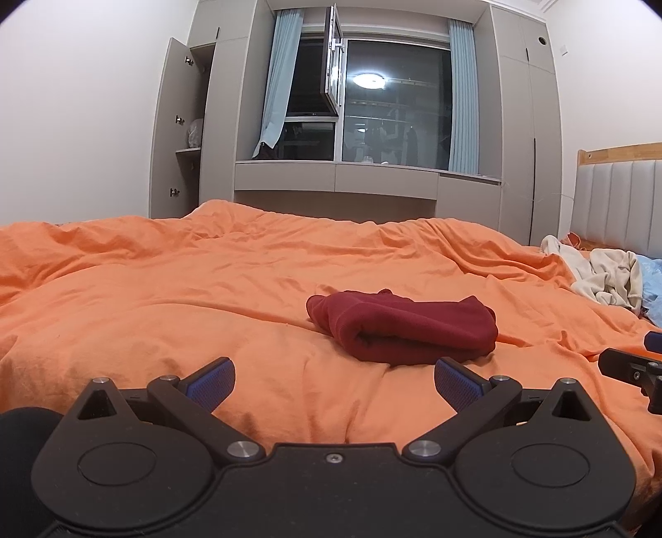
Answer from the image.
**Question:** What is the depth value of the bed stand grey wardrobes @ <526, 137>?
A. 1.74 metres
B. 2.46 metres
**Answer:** A. 1.74 metres

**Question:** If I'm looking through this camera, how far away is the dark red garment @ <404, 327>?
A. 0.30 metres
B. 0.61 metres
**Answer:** A. 0.30 metres

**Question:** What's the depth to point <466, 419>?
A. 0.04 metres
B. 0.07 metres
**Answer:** B. 0.07 metres

